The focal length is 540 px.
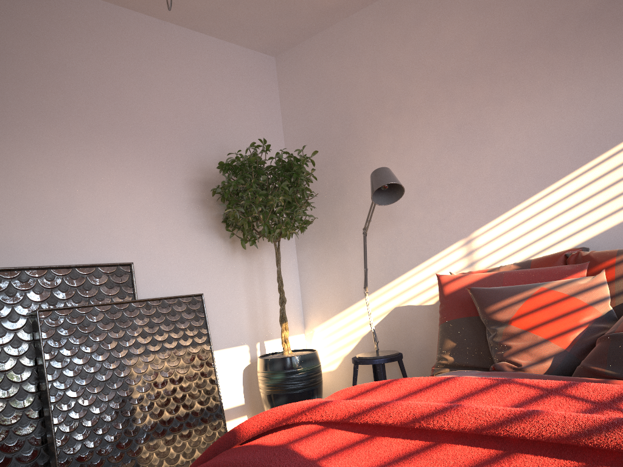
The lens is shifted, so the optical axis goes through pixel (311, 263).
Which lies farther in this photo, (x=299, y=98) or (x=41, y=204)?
(x=299, y=98)

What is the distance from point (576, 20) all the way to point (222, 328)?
9.31ft

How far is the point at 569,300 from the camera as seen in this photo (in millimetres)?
2321

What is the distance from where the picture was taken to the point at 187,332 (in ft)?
11.0

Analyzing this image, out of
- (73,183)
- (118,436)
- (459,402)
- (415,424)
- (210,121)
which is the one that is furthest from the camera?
(210,121)

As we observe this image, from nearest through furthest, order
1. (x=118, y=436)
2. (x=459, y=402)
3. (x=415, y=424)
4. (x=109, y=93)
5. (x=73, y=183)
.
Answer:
(x=415, y=424), (x=459, y=402), (x=118, y=436), (x=73, y=183), (x=109, y=93)

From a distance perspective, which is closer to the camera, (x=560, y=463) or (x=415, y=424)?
(x=560, y=463)

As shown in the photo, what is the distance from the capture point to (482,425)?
1.20 meters

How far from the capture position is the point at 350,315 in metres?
4.03

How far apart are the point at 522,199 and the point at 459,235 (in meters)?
0.44

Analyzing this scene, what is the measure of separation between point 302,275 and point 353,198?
0.79 meters

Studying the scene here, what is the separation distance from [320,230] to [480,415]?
3063mm

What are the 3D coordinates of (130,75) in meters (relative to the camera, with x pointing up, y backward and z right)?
(1.21, -3.47, -1.17)

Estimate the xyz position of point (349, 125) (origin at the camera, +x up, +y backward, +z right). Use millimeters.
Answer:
(1014, -3968, 280)

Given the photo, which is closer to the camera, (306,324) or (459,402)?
(459,402)

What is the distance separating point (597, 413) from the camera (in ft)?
4.25

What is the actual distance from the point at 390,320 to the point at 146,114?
7.08 ft

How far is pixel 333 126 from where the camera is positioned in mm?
4074

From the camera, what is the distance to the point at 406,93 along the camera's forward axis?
3625 millimetres

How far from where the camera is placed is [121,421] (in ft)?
9.56

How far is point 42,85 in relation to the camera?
3.06 meters

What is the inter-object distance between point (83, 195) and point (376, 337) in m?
2.02

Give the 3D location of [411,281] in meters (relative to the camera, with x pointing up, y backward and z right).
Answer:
(-0.12, -3.66, 0.68)
